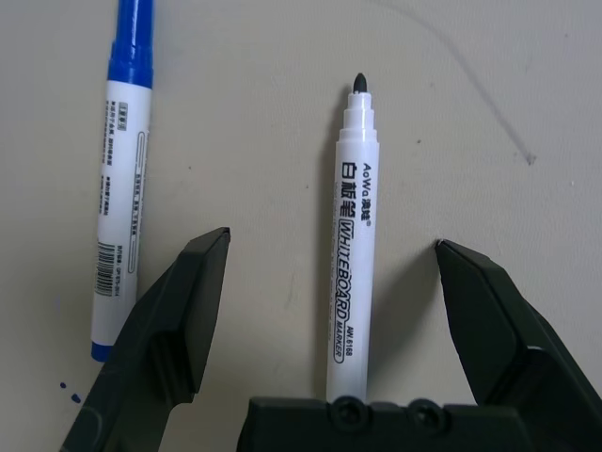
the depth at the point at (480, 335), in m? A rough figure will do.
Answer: 0.09 m
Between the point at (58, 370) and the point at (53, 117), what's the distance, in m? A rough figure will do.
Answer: 0.11 m
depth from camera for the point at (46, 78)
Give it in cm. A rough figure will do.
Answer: 14 cm
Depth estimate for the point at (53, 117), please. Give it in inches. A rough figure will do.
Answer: 6 in
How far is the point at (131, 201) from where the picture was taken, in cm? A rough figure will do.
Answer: 14 cm
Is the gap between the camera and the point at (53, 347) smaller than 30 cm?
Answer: Yes
